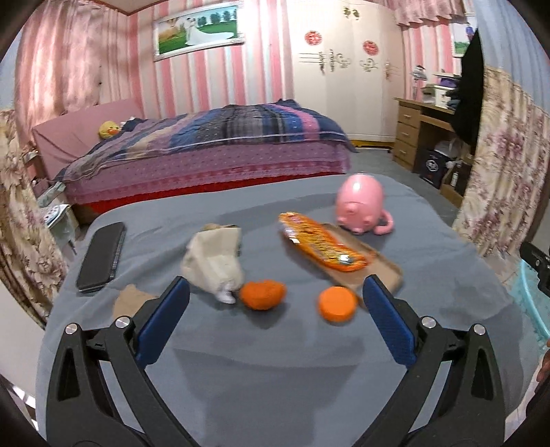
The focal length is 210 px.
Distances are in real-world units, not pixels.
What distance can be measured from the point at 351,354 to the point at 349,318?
4.2 cm

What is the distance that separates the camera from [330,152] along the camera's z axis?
1.127m

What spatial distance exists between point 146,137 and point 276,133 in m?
0.873

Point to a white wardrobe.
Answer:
(344, 69)

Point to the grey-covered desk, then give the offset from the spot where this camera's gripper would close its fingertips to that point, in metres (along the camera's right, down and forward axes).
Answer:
[275,361], offset (0.001, 0.096, 0.033)

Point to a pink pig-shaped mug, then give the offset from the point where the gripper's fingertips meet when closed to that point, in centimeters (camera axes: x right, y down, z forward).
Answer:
(361, 205), offset (12.2, -5.4, 15.0)

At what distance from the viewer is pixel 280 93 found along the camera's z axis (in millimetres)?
2642

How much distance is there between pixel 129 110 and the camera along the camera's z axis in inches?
85.05

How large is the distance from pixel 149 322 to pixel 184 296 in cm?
3.4

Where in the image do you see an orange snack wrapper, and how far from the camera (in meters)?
[321,242], 0.285 meters

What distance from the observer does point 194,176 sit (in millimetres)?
1140

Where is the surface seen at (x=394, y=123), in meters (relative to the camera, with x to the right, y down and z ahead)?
(1.635, -1.296, 2.360)

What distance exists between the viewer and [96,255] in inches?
10.27

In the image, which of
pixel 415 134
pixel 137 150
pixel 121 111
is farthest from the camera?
pixel 121 111

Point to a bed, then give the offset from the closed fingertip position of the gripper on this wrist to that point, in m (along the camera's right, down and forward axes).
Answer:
(206, 148), offset (-0.367, -0.416, 0.935)

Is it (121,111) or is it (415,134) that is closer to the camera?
(415,134)

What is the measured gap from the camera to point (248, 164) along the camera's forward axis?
1.138 meters

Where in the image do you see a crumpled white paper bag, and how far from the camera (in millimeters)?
[213,261], 236 millimeters

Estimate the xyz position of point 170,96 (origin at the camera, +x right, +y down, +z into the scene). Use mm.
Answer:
(-1509, -1781, 2440)

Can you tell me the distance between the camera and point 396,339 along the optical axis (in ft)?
0.211

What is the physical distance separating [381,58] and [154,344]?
3.101m

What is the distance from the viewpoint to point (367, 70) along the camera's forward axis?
197.6 cm

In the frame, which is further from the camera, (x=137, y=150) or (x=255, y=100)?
(x=255, y=100)
